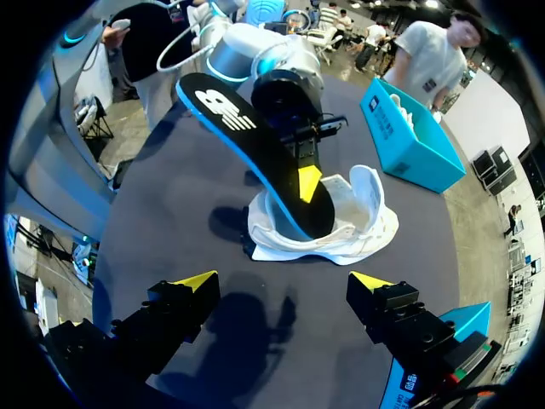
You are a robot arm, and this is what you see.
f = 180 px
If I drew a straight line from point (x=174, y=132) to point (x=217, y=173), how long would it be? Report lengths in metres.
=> 0.192 m
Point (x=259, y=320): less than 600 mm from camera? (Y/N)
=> Y
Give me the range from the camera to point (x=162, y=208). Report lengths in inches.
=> 11.2 in
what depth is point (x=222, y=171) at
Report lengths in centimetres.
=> 34.0 cm
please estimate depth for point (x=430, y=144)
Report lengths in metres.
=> 0.506 m
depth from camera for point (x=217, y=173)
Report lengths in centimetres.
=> 33.6 cm
